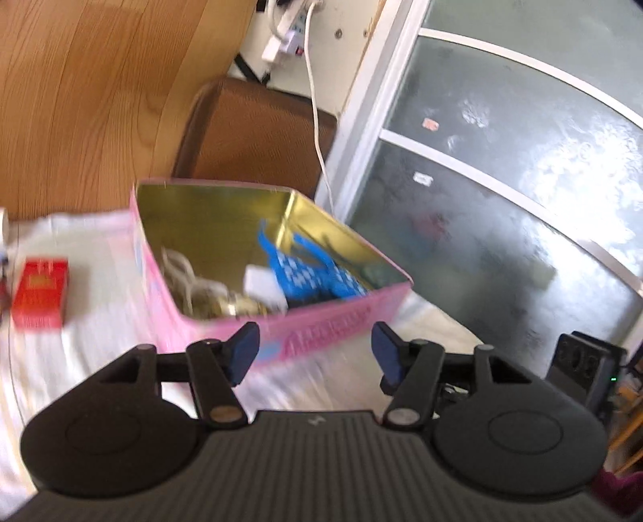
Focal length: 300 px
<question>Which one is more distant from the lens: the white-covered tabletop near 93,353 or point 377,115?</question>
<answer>It would be point 377,115.</answer>
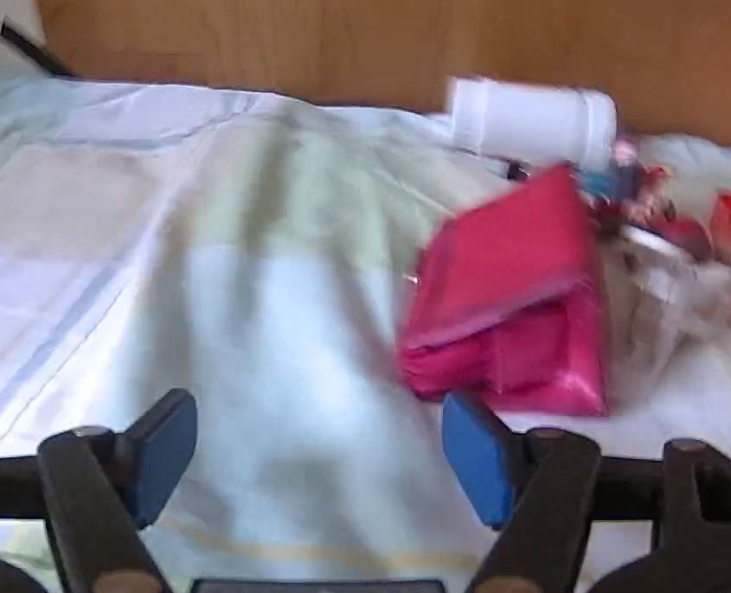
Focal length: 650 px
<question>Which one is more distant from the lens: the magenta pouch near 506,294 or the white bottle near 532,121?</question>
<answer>It would be the white bottle.</answer>
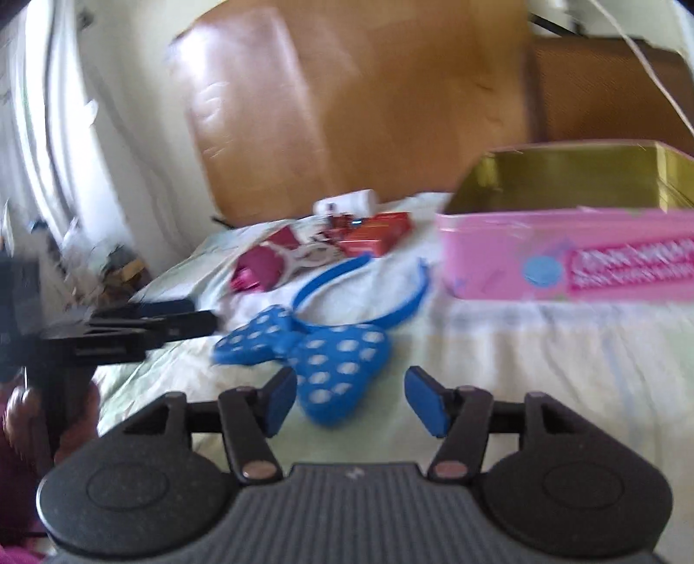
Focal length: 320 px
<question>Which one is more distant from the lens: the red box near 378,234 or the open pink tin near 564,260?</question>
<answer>It would be the red box.</answer>
